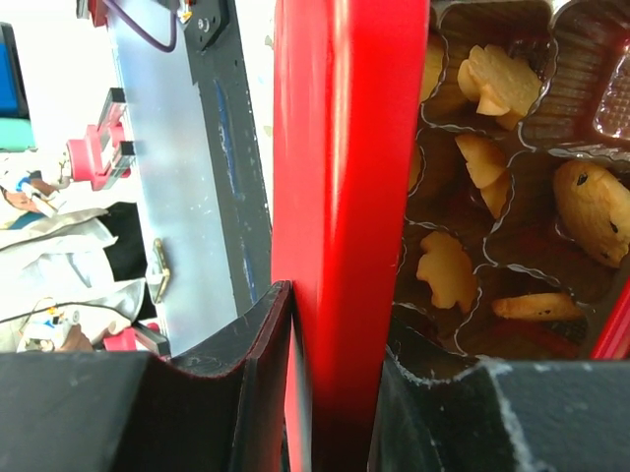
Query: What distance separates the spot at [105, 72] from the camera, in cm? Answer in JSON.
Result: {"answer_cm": 89.8}
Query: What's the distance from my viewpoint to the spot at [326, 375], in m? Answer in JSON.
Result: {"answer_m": 0.076}
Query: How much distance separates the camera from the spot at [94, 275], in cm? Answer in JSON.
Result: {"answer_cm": 101.8}
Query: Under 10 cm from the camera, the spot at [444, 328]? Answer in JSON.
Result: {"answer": false}
